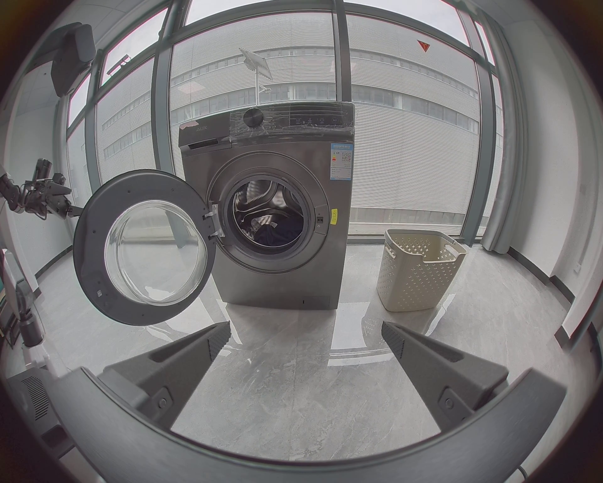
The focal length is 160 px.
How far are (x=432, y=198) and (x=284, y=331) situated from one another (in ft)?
5.103

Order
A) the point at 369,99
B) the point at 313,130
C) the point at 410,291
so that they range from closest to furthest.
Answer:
1. the point at 313,130
2. the point at 410,291
3. the point at 369,99

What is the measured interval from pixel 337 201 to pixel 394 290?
1.604 feet

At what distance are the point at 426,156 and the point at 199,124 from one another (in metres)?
1.508

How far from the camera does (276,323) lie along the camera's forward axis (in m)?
0.699

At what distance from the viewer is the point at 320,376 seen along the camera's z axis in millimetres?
477

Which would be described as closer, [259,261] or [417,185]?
[259,261]

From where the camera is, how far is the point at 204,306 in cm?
76.1

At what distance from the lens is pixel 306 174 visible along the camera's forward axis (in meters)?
0.479

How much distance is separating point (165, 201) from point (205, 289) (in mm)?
667

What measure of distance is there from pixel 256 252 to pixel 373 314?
2.036 feet

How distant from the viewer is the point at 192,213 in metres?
0.467

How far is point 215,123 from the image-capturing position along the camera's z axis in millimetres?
406

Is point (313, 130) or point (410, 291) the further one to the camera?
point (410, 291)

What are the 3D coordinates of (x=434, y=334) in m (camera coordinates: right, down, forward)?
(0.611, 0.435, 0.556)

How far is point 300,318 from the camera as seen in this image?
2.373 ft

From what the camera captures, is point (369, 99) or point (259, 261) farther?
point (369, 99)

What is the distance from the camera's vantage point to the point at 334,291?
2.244 ft

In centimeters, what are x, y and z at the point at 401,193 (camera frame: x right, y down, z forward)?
(82.1, -38.7, 119.8)

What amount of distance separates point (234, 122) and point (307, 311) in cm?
81.7

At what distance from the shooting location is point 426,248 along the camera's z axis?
789mm

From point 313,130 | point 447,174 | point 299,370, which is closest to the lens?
point 313,130

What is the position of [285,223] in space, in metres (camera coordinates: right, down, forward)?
(-0.064, -0.066, 0.612)
